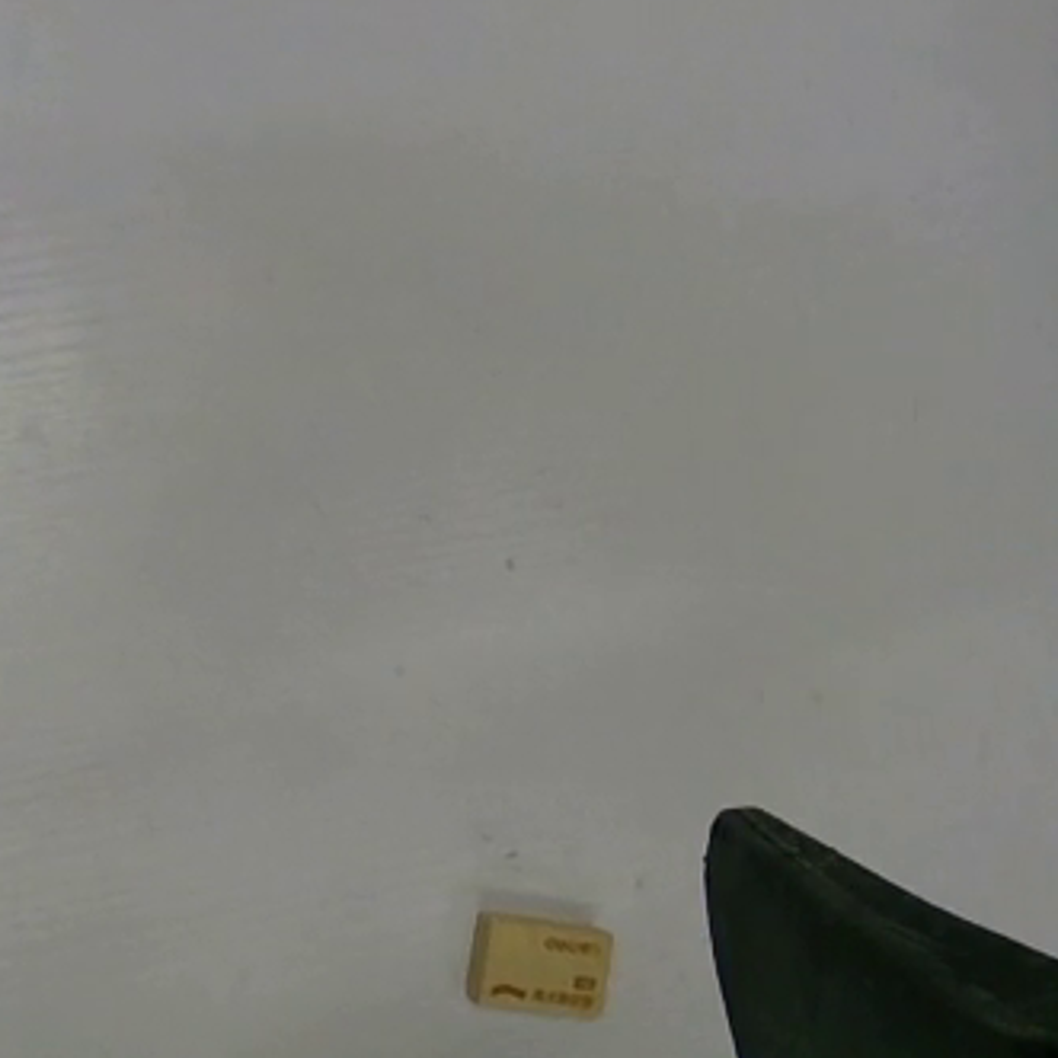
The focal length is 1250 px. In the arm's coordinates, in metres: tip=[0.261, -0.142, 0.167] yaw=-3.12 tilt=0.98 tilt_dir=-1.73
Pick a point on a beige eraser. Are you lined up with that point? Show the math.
Beige eraser: pixel (541, 966)
Going straight down, the gripper lands at: (180, 797)
Offset right in the picture ≈ 0.086 m
Offset up in the picture ≈ -0.040 m
Picture right, in the arm's axes = (cos(yaw), sin(yaw)) = (cos(-3.12), sin(-3.12)) = (-1.000, -0.022)
Picture up, in the arm's axes = (-sin(yaw), cos(yaw)) = (0.022, -1.000)
Move = offset right * picture right + offset up * picture up = 0.086 * (-1.000, -0.022) + (-0.040) * (0.022, -1.000) = (-0.087, 0.038) m
Goal = tip + move = (0.261, -0.142) + (-0.087, 0.038) = (0.174, -0.104) m
Distance to move = sqrt((-0.087)^2 + 0.038^2) = 0.095 m
Lined up (within 0.02 m)? 0.095 >= 0.02, so no
